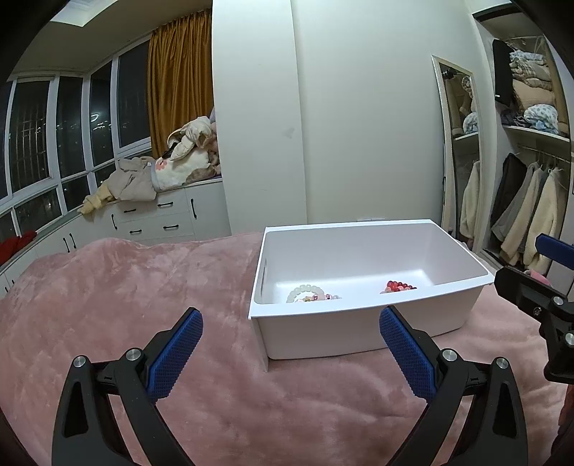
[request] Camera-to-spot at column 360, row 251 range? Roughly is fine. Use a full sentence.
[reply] The camera sees the spot at column 360, row 251 at a depth of 344 mm.
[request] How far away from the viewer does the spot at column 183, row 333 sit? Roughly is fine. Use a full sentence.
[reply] Relative to the camera, the spot at column 183, row 333 sits at a depth of 86 mm.
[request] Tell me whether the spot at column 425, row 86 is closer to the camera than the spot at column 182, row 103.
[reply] yes
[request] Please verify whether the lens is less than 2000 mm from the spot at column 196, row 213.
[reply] yes
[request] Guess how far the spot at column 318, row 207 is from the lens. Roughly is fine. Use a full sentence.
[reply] In this image, the depth of the spot at column 318, row 207 is roughly 1152 mm.
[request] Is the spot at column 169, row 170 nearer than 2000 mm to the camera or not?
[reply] yes
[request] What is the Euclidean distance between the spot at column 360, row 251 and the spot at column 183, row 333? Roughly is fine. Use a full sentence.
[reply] The actual distance between the spot at column 360, row 251 and the spot at column 183, row 333 is close to 308 mm.
